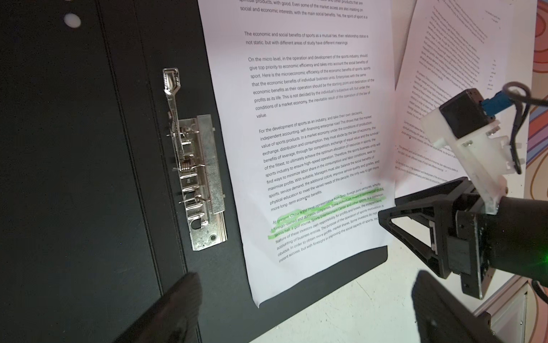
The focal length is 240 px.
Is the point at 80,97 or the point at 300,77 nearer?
the point at 80,97

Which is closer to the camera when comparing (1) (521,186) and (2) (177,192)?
(2) (177,192)

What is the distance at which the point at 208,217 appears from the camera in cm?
21.1

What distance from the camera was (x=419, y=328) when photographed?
0.292 feet

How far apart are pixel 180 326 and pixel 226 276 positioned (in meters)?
0.146

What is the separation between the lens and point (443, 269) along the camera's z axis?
19.5cm

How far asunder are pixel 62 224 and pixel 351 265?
0.269m

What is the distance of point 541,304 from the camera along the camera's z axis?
536 mm

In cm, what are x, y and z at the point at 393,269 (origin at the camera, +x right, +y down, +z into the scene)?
(16.7, 12.6, 32.8)

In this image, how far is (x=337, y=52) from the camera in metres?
0.236

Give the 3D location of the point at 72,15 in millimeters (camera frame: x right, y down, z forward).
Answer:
(-125, -92, 161)

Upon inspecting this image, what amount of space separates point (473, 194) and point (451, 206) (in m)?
0.029

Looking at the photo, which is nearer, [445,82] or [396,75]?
[396,75]

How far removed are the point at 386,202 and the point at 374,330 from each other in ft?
0.552

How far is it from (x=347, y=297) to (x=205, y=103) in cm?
26.5

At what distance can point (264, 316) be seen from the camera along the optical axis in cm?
25.4

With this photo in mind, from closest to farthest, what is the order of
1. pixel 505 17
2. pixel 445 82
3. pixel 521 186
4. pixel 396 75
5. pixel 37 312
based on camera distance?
1. pixel 37 312
2. pixel 396 75
3. pixel 445 82
4. pixel 505 17
5. pixel 521 186

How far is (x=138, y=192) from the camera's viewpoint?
19.3 cm

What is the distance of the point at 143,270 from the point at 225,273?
63 millimetres

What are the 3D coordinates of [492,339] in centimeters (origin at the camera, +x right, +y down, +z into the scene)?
(5.8, 4.1, 6.0)

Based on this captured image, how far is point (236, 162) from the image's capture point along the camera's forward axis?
21.6 cm

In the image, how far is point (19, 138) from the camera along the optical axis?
0.164 meters

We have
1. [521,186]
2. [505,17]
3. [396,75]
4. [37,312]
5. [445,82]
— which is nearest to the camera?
[37,312]
